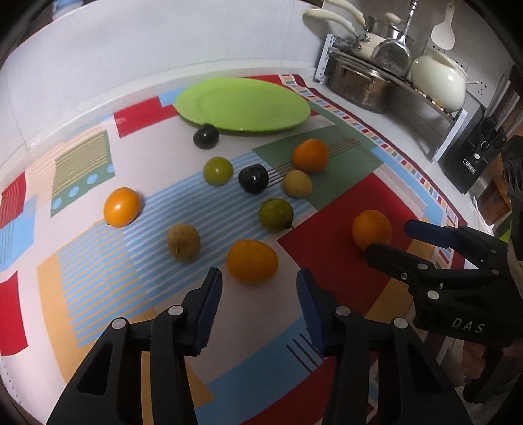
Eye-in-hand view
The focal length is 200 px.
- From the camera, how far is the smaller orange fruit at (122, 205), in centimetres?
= 13.7
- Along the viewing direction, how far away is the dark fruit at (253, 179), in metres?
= 0.177
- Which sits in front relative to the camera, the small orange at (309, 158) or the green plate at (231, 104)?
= small orange
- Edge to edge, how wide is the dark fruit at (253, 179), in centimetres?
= 2.7
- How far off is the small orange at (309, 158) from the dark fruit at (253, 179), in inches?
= 2.5
